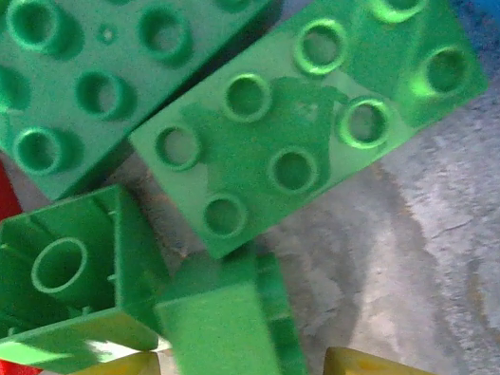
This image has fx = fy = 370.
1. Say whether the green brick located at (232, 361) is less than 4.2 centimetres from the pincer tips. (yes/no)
yes
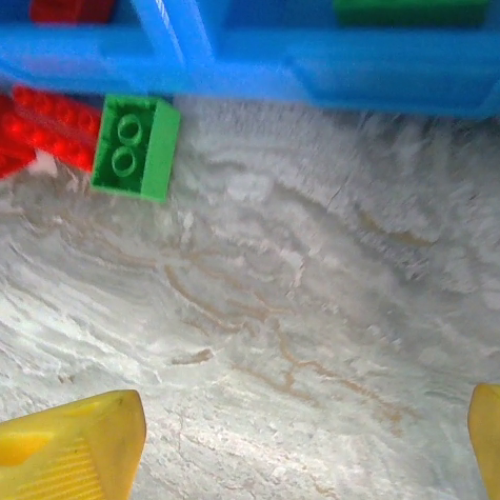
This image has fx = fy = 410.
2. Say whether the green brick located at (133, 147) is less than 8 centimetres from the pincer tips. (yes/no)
no
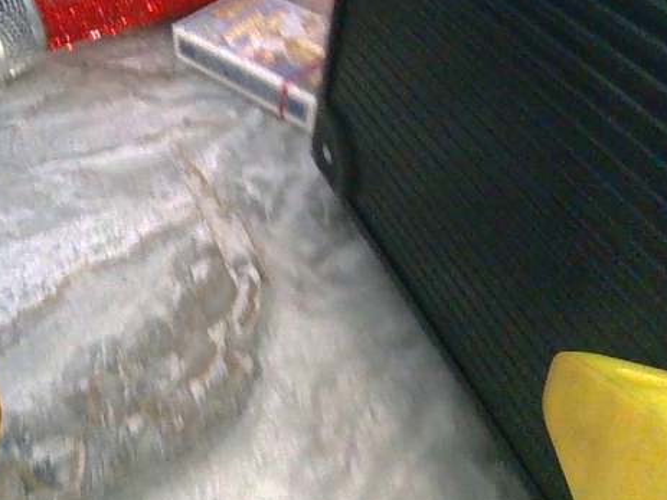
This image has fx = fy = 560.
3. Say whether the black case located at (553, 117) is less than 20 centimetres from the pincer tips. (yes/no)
yes
